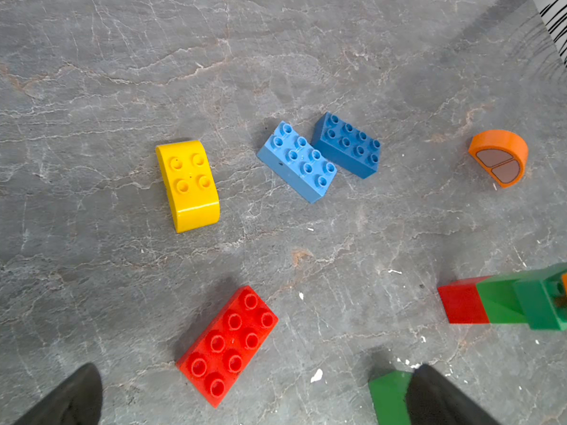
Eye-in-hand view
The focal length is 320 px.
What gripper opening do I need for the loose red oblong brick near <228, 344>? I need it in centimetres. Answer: It's about 3 cm across.
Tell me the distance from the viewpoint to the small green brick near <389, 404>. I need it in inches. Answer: It's 9 in away.
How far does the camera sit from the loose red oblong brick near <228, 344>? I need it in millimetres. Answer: I'd say 201 mm.
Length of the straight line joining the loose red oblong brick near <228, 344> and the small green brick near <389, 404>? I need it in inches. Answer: They're about 5 in apart.
